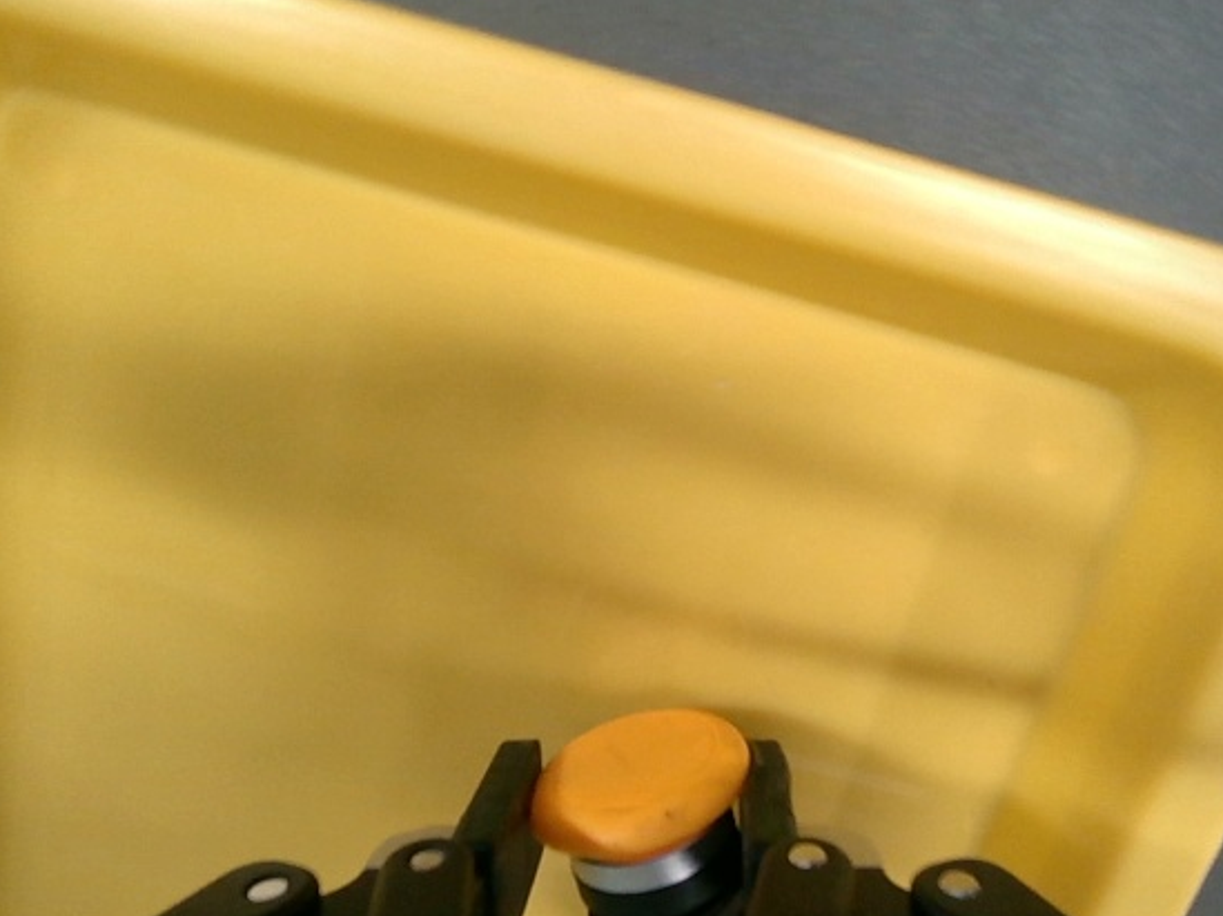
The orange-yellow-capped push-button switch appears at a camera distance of 14.5 centimetres.
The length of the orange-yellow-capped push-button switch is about 3.8 centimetres.
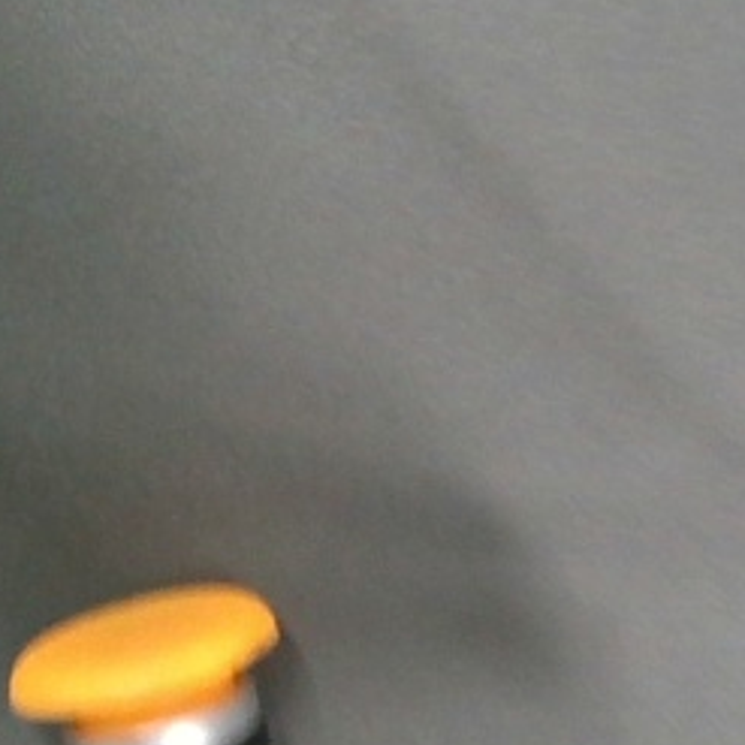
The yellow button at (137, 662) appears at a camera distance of 16.7 centimetres.
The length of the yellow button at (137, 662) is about 3.8 centimetres.
